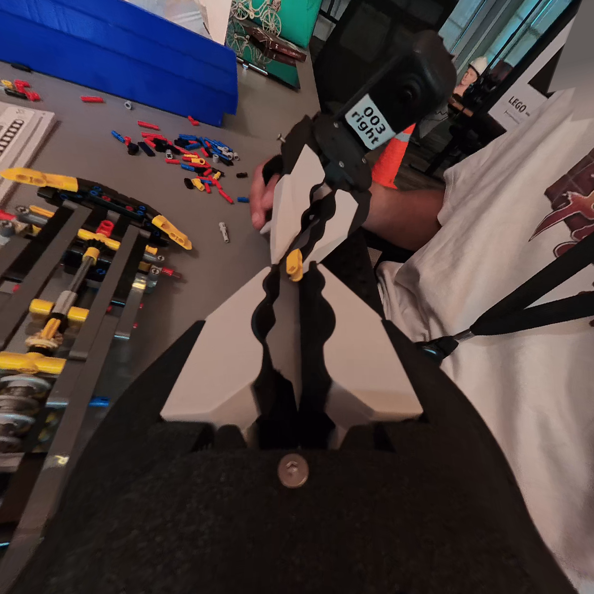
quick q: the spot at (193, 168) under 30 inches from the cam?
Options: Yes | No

Yes

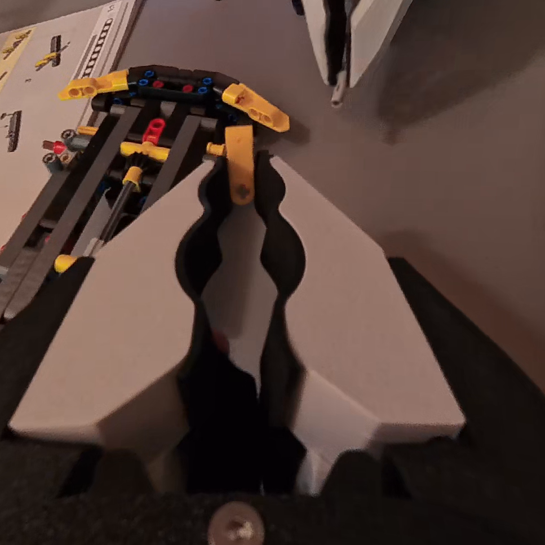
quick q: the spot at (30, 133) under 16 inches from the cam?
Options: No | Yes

Yes

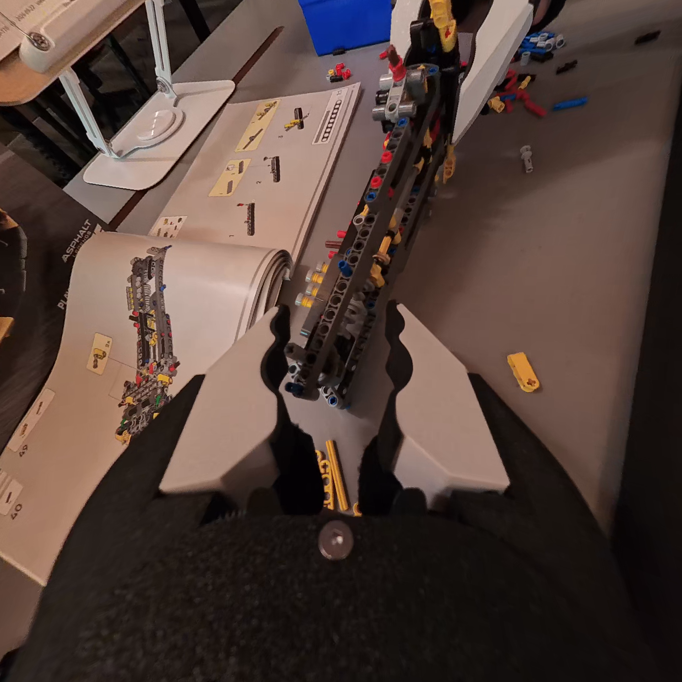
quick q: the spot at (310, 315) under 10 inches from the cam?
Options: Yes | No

Yes

